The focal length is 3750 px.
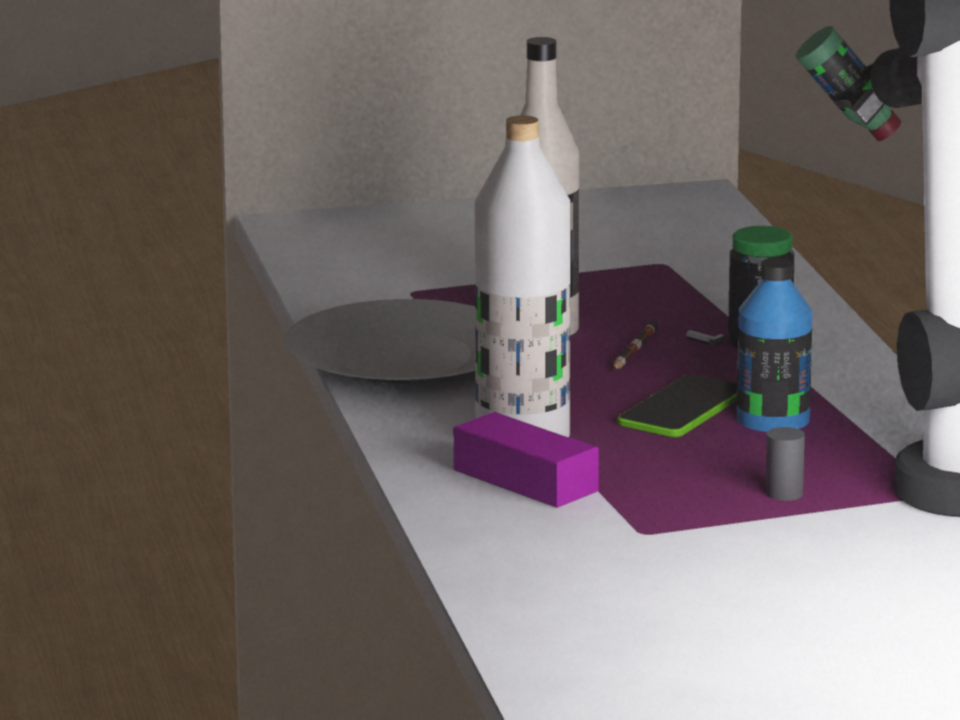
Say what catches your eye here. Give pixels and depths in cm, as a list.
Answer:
- bottle [523, 285]: 342.6 cm
- pen [635, 345]: 373.5 cm

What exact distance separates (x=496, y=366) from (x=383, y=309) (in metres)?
0.379

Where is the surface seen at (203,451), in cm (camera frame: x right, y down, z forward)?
(-41.6, 13.8, 563.9)

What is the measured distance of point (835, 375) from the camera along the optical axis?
3.679 metres

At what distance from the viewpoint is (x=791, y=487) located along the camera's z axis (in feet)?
11.064

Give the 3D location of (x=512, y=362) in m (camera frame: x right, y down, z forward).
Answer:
(0.030, 0.002, 3.453)

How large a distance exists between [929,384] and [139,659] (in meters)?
1.884

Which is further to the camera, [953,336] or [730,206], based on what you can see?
[730,206]

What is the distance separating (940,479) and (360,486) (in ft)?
3.683

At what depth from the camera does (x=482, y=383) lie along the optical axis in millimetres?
3482

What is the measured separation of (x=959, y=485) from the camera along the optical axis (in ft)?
10.906

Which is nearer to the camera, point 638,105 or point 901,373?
point 901,373

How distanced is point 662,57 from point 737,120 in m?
0.120

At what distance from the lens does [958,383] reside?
10.830 feet

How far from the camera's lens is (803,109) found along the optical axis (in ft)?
22.731

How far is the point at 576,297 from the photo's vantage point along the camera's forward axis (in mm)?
3788

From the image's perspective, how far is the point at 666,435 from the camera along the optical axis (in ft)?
11.561

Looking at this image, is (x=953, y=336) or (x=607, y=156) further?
(x=607, y=156)
